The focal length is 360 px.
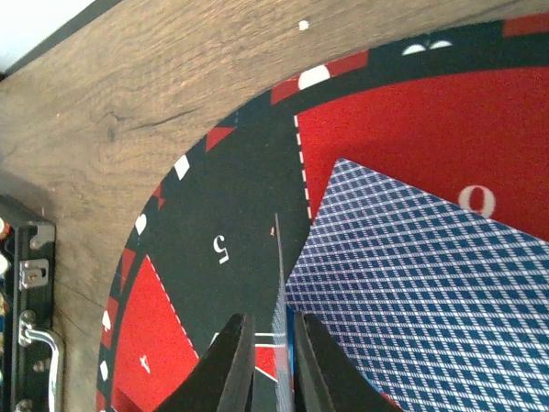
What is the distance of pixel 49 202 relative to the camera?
36.1 centimetres

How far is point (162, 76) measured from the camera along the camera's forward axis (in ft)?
0.713

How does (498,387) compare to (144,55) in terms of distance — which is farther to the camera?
(144,55)

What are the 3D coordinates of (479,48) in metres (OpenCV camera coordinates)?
(0.059, -0.045, 0.103)

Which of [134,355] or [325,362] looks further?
[134,355]

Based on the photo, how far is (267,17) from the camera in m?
0.159

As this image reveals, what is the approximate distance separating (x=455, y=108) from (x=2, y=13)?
0.395 m

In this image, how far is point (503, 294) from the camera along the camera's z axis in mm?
93

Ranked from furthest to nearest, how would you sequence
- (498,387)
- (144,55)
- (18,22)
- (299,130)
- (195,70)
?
1. (18,22)
2. (144,55)
3. (195,70)
4. (299,130)
5. (498,387)

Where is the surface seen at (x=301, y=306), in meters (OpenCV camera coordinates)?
(0.010, 0.039, 0.138)

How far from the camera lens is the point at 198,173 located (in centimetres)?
19.1

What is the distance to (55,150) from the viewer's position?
346 mm

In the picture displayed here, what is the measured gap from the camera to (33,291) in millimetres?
341

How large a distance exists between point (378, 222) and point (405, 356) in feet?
0.137

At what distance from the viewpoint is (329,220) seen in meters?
0.132

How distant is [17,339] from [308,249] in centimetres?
34.8

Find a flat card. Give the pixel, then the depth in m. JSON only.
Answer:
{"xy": [434, 296], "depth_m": 0.105}

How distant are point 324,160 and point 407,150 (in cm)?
3.2
